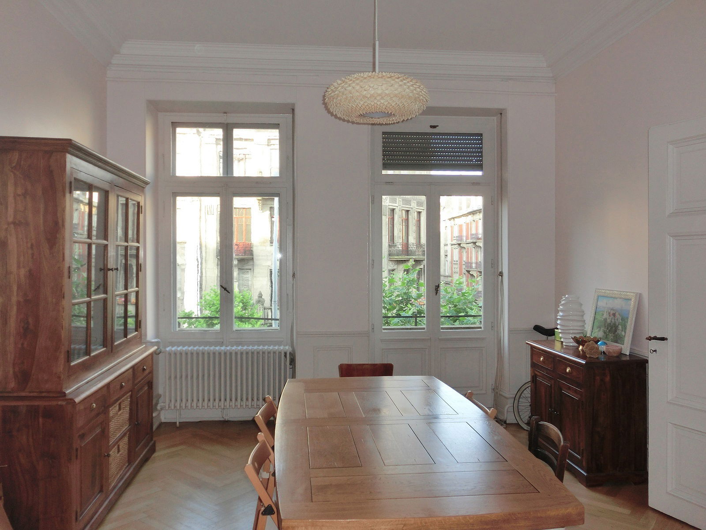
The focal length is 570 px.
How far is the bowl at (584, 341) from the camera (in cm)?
448.1
